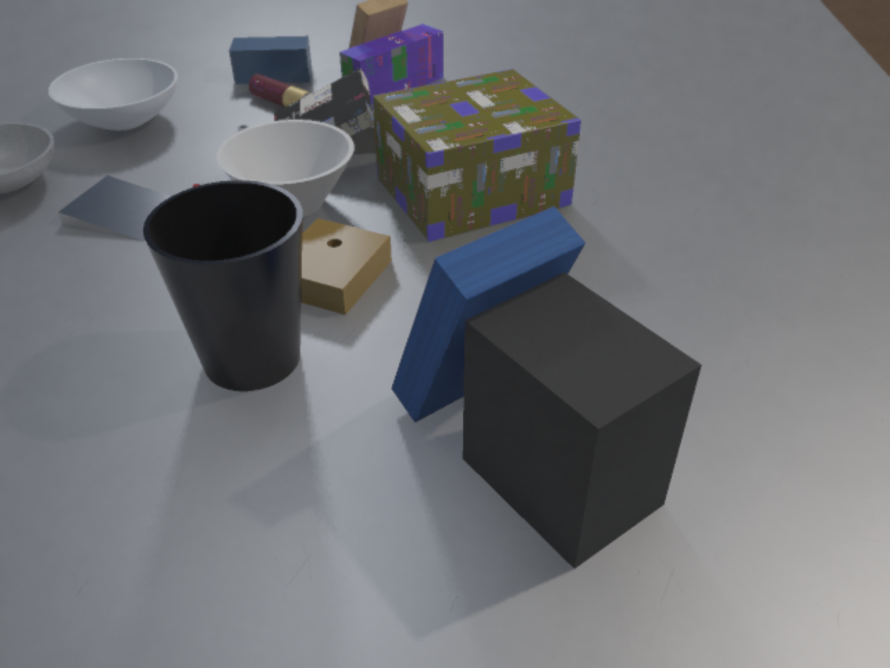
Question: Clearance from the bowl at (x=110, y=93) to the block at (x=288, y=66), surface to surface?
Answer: 6.4 centimetres

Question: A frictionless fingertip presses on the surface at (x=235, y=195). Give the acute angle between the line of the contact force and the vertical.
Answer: 82°

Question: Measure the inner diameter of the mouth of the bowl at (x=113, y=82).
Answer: 10.7 centimetres

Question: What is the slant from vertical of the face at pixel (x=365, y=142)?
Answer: 0°

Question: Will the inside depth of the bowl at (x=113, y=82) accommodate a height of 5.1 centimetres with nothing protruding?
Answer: No

